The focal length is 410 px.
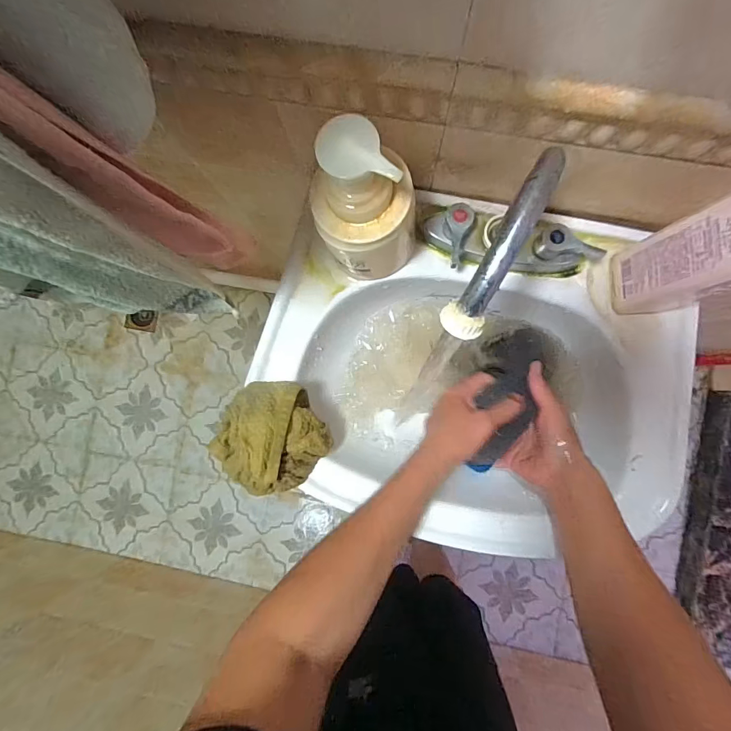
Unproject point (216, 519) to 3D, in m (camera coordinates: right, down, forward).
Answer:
(-0.446, 0.461, 1.229)

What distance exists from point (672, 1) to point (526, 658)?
1319mm

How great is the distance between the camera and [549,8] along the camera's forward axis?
0.24 metres

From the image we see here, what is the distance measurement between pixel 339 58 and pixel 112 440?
1.31 m

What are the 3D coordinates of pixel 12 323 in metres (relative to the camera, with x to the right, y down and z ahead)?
(-1.078, -0.128, 1.255)

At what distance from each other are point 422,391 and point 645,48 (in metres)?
0.40

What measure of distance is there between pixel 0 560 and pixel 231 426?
1.14m

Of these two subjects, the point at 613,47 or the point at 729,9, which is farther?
the point at 613,47

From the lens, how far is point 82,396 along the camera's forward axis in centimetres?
124.6

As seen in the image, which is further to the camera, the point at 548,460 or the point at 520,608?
the point at 520,608

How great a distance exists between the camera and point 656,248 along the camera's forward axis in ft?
1.28

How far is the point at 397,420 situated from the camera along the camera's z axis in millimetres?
556

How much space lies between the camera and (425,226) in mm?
469

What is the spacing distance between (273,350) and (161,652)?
34.08 inches

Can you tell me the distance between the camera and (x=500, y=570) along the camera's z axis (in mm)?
1189

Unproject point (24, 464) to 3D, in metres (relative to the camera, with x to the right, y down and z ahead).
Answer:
(-1.051, 0.304, 1.266)

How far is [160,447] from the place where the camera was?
1.26m

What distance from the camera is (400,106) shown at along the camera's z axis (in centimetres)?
33.9

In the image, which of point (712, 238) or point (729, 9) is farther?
point (712, 238)

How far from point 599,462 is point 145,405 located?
1236mm

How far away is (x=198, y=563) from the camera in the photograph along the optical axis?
1.22m

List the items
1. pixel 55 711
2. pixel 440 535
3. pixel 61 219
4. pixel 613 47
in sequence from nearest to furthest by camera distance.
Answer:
pixel 61 219, pixel 613 47, pixel 440 535, pixel 55 711

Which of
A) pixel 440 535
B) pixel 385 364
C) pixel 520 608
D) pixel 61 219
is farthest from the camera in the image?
pixel 520 608
